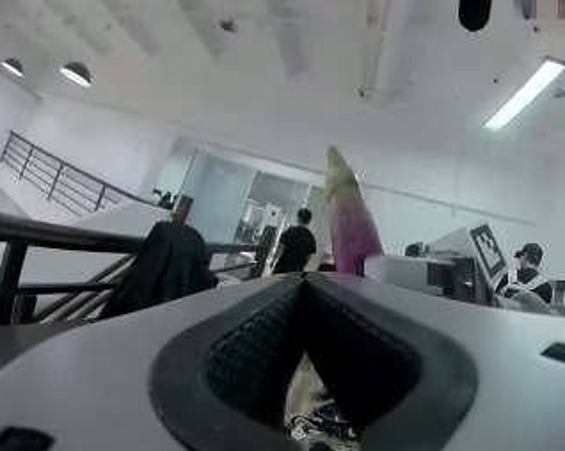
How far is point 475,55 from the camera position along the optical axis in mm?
2001

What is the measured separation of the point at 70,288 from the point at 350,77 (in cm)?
378.6

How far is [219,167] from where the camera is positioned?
18.117 feet

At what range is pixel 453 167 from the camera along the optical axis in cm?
317.9

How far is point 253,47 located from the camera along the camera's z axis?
334.9cm

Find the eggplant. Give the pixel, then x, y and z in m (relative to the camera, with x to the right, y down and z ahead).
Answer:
[349, 221], at (0.055, -0.002, 0.222)

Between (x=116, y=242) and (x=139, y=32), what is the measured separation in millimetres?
4355

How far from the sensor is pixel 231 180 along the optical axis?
17.938 feet

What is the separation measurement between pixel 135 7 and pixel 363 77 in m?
3.65

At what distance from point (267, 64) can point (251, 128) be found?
106.6cm

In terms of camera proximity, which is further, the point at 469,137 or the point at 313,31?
the point at 469,137

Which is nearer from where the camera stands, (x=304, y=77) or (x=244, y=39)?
(x=244, y=39)

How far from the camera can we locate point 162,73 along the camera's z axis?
4336 millimetres

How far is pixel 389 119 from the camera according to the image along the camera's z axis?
3.46 metres

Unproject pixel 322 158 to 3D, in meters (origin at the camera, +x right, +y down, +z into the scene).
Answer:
(0.569, -0.935, 3.734)

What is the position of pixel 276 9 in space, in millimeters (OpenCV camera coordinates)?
(-115, -2409, 2398)

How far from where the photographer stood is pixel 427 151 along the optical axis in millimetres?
3297

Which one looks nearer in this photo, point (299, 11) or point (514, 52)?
point (514, 52)
